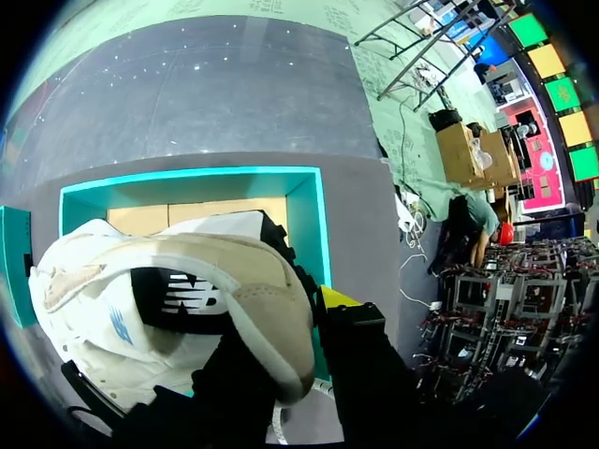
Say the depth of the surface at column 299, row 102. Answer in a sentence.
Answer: The z-distance from the camera to the surface at column 299, row 102 is 1.25 meters.
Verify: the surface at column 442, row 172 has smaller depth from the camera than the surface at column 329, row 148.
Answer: nope
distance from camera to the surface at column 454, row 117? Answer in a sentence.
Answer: The distance from the camera to the surface at column 454, row 117 comes out to 1.51 meters.
